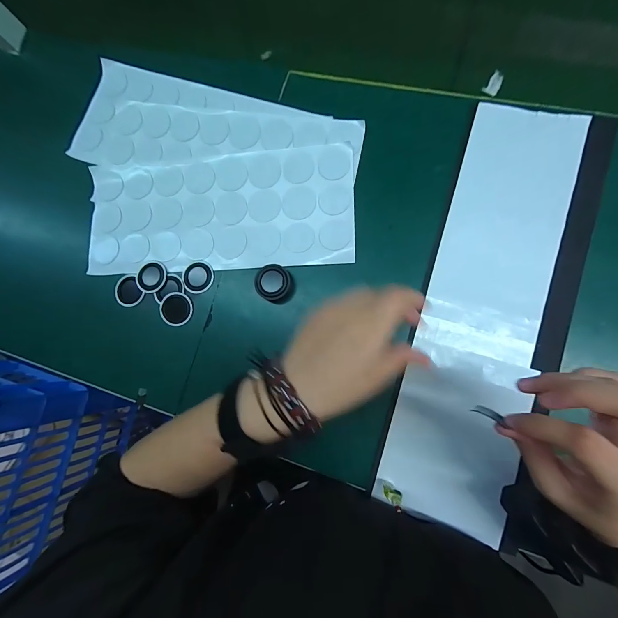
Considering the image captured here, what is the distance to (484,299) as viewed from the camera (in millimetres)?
319

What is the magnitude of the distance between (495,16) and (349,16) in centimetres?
17.4

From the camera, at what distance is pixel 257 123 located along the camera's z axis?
0.373m

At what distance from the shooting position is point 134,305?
14.36 inches

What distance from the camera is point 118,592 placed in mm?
155

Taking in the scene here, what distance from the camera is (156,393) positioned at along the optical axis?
350mm

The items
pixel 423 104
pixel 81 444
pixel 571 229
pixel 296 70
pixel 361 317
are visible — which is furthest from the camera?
pixel 81 444

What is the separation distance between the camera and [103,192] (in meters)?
0.385

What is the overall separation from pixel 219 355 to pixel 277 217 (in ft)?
0.563

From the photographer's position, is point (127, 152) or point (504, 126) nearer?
point (504, 126)

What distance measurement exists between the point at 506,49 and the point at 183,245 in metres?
0.435

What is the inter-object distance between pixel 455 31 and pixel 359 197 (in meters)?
0.233

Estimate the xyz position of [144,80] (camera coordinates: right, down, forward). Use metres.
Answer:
(-0.213, -0.296, 0.398)

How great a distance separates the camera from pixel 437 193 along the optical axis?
1.081 ft

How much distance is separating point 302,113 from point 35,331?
660mm

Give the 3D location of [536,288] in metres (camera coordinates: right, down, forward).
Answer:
(0.229, -0.020, 0.310)

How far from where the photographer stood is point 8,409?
0.350 metres

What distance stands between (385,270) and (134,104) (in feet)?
1.258

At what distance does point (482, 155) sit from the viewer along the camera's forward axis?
331mm

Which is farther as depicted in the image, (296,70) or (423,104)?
(296,70)

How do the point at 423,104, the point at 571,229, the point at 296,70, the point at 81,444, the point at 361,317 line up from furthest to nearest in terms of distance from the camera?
the point at 81,444
the point at 296,70
the point at 423,104
the point at 571,229
the point at 361,317

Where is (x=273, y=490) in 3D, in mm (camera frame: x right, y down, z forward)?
(-33, 171, 289)

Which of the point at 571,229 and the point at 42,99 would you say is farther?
the point at 42,99
